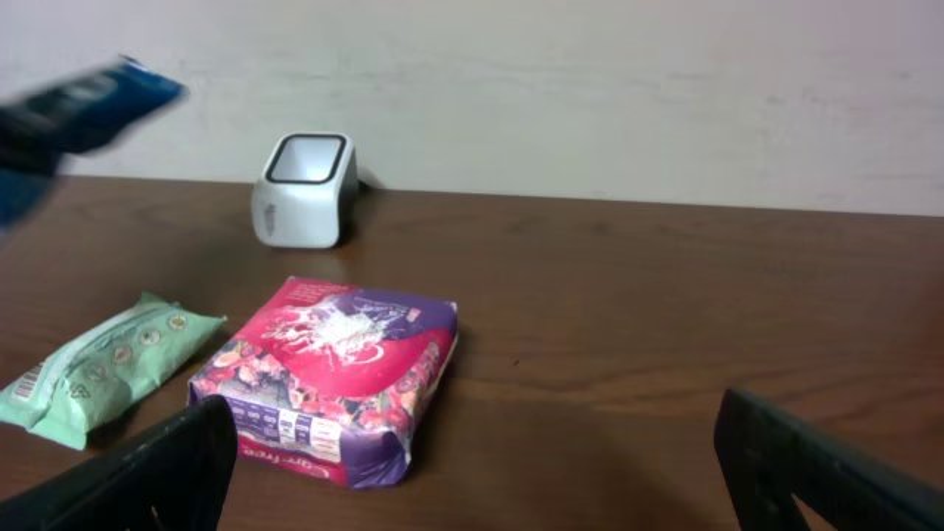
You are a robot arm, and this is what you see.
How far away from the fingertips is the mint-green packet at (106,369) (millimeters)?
Approximately 309 mm

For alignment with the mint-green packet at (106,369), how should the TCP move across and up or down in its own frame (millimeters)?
230 mm left and 115 mm down

